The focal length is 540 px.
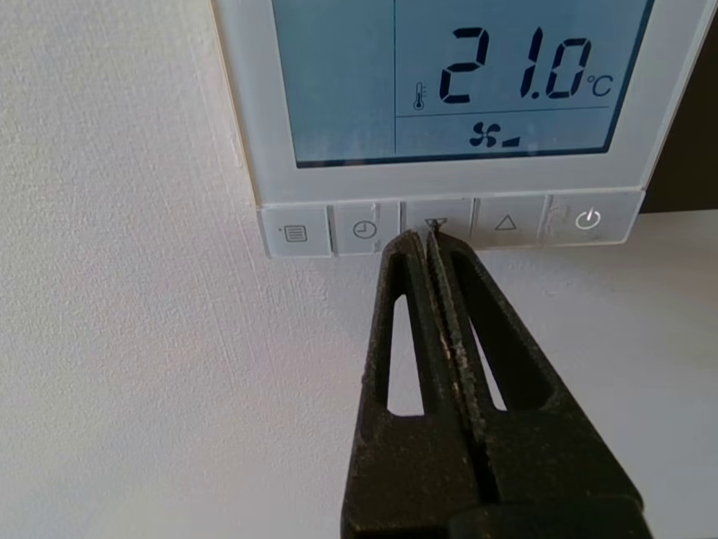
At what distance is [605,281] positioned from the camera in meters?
0.16

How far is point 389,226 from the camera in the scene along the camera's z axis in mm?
120

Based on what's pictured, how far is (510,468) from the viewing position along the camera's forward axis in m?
0.07

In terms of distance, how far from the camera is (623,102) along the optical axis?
0.341 feet

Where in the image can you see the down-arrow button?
[436,219]

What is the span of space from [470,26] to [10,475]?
23.4 cm

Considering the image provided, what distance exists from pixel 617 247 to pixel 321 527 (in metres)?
0.18

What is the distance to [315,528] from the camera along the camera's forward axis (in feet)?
0.82

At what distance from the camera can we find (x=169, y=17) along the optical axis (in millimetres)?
112

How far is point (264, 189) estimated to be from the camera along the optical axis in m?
0.11

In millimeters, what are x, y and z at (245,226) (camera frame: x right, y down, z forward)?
(-31, -12, 146)

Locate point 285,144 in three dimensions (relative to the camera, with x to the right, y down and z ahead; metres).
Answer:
(-0.014, -0.024, 0.105)

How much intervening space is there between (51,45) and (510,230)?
4.22 inches

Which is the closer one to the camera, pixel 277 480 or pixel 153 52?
pixel 153 52

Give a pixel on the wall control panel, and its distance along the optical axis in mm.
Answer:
(448, 97), 101 mm

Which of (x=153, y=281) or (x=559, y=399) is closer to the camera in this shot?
(x=559, y=399)

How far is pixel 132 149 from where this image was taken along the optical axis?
0.423 feet

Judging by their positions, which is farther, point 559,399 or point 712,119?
point 712,119

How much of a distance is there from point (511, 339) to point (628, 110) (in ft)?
0.17
